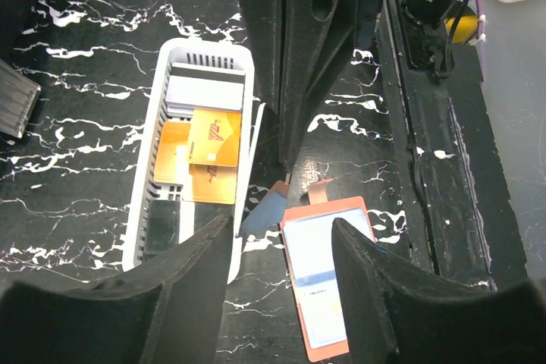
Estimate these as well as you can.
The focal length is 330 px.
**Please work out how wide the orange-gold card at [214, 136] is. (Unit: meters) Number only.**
0.053

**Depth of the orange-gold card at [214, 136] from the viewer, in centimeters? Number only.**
35.9

